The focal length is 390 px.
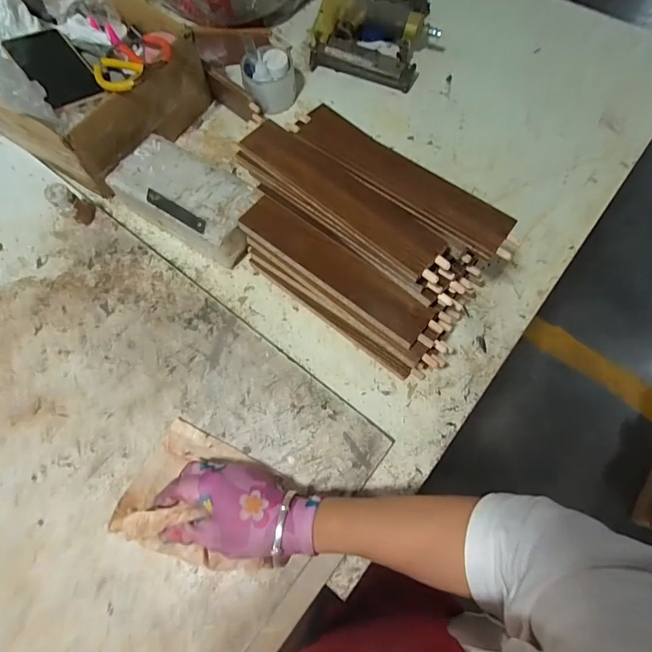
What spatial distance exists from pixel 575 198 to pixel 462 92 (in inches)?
10.25

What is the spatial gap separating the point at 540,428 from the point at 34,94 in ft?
4.74

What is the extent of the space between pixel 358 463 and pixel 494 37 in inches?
30.96

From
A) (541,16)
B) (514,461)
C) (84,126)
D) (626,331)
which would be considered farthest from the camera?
(626,331)

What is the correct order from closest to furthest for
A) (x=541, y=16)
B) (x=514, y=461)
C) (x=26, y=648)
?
(x=26, y=648) < (x=541, y=16) < (x=514, y=461)

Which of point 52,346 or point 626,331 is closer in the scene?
point 52,346

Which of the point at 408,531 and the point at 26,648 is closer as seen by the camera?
the point at 408,531

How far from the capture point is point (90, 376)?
18.30 inches

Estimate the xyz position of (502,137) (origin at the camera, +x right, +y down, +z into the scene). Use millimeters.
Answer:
(277, -296, 607)

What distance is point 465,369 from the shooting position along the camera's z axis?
47.3 cm

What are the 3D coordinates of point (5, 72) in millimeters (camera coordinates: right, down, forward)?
(-354, -280, 427)

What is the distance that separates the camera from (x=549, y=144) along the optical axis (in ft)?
1.95

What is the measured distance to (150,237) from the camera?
22.01 inches

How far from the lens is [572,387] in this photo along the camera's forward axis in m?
1.27

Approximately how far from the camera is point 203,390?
0.46 meters

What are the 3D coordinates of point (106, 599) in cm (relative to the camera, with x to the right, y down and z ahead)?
(-22.0, 27.5, 38.7)

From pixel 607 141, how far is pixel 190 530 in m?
0.76

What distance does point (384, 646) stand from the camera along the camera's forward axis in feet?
0.82

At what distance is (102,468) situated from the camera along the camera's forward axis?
43.1cm

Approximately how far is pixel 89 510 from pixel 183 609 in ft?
0.47

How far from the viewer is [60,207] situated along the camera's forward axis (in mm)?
502

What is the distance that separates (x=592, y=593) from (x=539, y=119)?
0.66 metres

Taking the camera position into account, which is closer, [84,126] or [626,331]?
[84,126]
